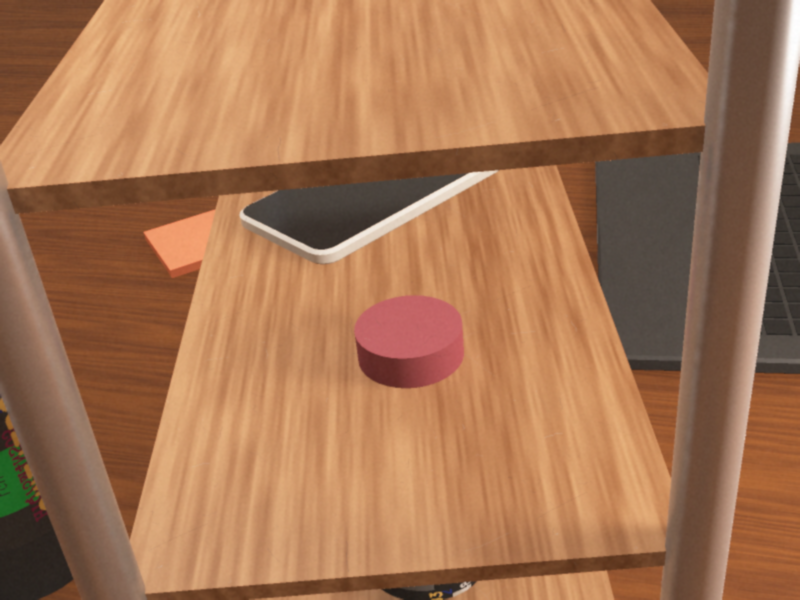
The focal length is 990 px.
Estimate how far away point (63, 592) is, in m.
0.53
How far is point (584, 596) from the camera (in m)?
0.49
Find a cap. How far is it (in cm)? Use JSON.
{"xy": [409, 341], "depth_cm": 40.3}
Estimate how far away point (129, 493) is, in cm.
59.2
